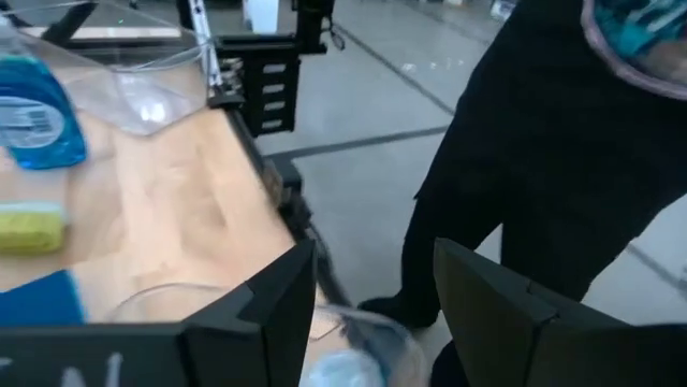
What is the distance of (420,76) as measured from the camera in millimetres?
3056

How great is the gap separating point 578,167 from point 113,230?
58.5 centimetres

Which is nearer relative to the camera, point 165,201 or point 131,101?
point 165,201

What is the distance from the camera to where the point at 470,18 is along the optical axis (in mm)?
4969

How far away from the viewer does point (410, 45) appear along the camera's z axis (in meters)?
3.645

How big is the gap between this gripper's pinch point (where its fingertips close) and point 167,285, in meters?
0.270

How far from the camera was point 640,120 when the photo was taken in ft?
1.352

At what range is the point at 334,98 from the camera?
97.47 inches

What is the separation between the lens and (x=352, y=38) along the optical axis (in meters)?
3.519

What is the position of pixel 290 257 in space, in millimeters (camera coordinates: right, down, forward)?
(-15, 16, 90)

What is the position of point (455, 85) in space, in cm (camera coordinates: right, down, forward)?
(95.9, -97.6, 303.7)

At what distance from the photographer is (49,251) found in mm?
312

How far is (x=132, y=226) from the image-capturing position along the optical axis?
0.354 metres

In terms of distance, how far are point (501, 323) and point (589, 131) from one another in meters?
0.493

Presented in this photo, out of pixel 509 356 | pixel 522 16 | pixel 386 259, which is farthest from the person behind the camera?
pixel 386 259

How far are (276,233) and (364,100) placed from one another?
7.526 feet

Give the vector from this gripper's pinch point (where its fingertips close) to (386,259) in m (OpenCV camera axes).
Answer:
(0.162, 0.246, 1.362)

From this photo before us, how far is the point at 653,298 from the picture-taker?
1552 mm

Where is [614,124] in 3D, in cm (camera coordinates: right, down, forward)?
(33.5, -9.1, 43.0)

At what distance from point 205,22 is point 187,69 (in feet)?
0.291

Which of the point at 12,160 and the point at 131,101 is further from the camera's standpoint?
the point at 131,101

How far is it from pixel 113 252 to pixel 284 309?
334 millimetres

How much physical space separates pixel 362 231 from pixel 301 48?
3.153 ft

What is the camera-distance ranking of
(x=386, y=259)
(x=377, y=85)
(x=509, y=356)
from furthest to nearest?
(x=377, y=85) → (x=386, y=259) → (x=509, y=356)

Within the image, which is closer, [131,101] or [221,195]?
[221,195]

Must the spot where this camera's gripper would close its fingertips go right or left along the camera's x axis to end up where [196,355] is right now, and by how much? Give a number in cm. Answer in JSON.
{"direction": "left", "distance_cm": 2.7}

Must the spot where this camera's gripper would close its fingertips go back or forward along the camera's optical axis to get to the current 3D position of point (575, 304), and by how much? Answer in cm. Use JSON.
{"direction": "back", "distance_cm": 4.5}
